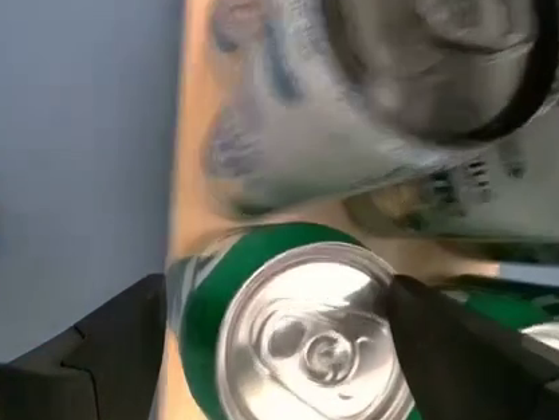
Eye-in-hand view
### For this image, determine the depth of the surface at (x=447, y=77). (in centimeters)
8.6 centimetres

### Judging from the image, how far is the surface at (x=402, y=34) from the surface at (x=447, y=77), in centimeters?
1.2 centimetres

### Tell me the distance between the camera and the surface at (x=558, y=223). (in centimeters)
14.0 centimetres

